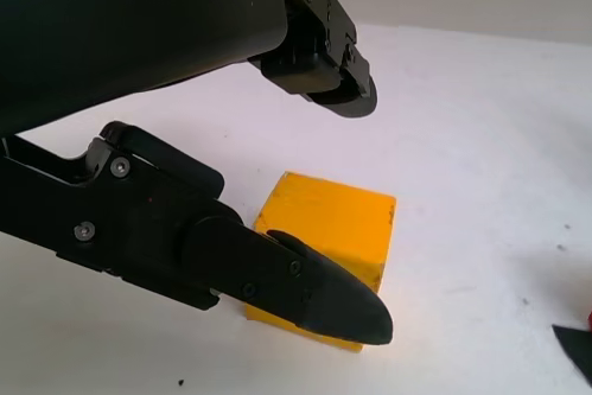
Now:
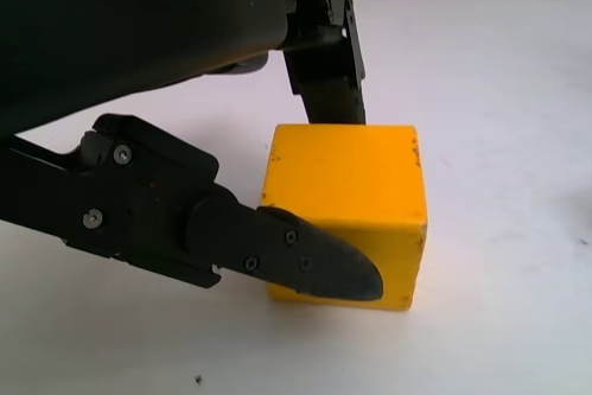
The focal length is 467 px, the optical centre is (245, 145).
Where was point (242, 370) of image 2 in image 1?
[216, 383]
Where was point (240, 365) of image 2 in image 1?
[215, 378]
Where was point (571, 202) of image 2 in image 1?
[522, 263]
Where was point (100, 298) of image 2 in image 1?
[97, 303]
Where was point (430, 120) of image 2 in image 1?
[410, 168]
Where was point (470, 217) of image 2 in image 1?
[431, 267]
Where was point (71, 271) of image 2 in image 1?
[73, 274]
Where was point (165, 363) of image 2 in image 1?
[150, 369]
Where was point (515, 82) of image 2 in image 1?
[493, 140]
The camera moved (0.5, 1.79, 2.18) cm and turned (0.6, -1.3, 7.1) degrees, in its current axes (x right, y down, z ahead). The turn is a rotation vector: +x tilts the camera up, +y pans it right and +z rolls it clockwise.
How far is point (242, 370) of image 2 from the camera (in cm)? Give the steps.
In image 1: (216, 383)
Lens distortion: small
Without the rotation = (216, 383) rotated by (-0.6, 1.3, -7.1) degrees = (257, 390)
Parallax in y = 390 - 370 = 20 px
Pixels from centre = 390 - 145 = 245 px
Depth = (focal length * move down - pixels from centre * move ahead) / parallax = (467 * 1.79 - 245 * 2.18) / 20 = (835.93 - 534.1) / 20 = 301.83 / 20 = 15.1 cm
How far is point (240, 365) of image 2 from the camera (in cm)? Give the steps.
In image 1: (215, 378)
Lens distortion: small
Without the rotation = (215, 378) rotated by (-0.6, 1.3, -7.1) degrees = (255, 385)
Parallax in y = 385 - 365 = 20 px
Pixels from centre = 385 - 145 = 240 px
Depth = (focal length * move down - pixels from centre * move ahead) / parallax = (467 * 1.79 - 240 * 2.18) / 20 = (835.93 - 523.2) / 20 = 312.73 / 20 = 15.6 cm
